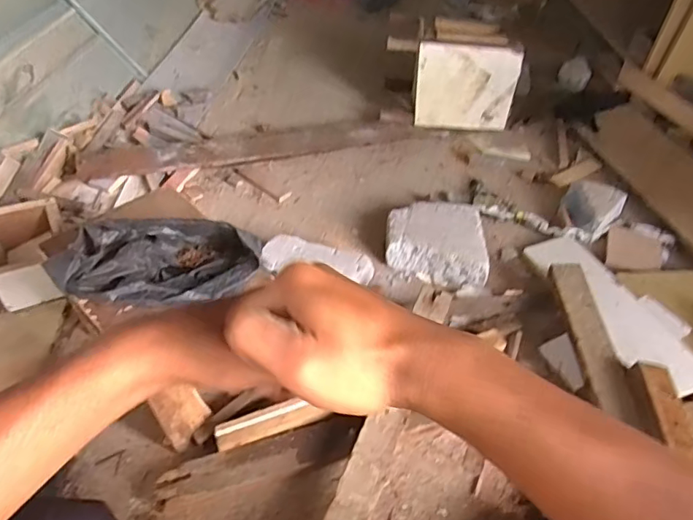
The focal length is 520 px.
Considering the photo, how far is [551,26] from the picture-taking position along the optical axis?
6.514 feet

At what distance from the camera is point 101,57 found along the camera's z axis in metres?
1.474

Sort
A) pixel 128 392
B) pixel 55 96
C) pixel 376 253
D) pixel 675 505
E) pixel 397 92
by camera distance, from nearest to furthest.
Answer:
pixel 675 505 → pixel 128 392 → pixel 376 253 → pixel 55 96 → pixel 397 92

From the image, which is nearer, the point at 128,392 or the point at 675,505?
the point at 675,505

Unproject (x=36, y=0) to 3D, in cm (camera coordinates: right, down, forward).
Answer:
(-78.1, -65.6, 134.3)

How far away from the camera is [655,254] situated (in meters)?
1.101

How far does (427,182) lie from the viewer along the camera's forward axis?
4.171 feet

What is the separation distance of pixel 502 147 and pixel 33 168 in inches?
45.00

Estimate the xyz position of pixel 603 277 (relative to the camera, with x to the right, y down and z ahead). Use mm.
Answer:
(506, 35, 994)

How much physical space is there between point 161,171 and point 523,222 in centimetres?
84.1

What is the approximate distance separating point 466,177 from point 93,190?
2.907ft

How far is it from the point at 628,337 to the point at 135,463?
85.1 cm

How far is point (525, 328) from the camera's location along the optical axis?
3.218 ft

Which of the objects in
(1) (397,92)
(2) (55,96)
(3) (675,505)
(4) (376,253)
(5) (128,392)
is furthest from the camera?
(1) (397,92)

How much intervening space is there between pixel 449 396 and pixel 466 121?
4.132 feet

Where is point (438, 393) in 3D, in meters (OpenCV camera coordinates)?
(0.044, 0.063, 0.241)

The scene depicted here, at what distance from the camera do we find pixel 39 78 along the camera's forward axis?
1303mm

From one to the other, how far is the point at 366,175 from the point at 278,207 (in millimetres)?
247

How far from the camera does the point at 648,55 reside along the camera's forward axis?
5.040 ft

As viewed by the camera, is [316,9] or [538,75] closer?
[538,75]

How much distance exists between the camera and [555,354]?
35.38 inches

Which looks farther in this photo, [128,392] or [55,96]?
[55,96]

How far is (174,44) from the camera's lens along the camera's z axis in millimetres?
1685
